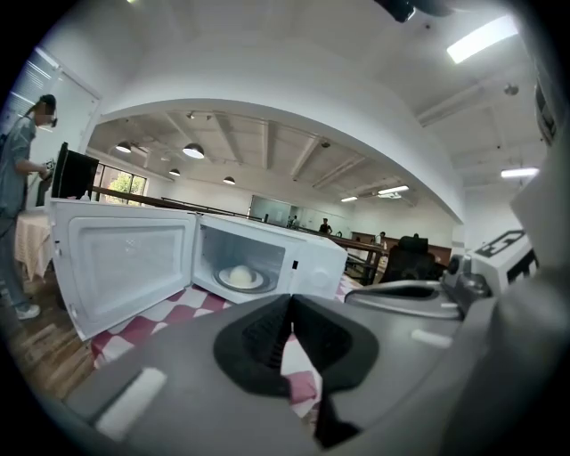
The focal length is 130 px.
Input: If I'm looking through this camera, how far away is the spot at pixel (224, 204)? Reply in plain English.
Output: The distance from the camera to the spot at pixel (224, 204) is 16.9 feet.
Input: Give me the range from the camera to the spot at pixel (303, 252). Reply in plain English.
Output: The picture puts the spot at pixel (303, 252) at a depth of 1.0 feet.
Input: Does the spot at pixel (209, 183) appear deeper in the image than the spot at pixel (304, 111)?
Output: Yep.
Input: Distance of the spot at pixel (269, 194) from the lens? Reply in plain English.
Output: From the viewpoint of this photo, the spot at pixel (269, 194) is 18.0 feet away.
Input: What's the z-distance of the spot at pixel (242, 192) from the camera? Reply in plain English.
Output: The scene depth at the spot at pixel (242, 192) is 17.4 feet.
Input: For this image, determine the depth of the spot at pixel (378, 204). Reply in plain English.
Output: The scene depth at the spot at pixel (378, 204) is 17.8 feet.
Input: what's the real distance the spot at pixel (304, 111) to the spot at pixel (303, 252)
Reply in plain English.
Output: The direct distance between the spot at pixel (304, 111) and the spot at pixel (303, 252) works out to 5.2 feet.
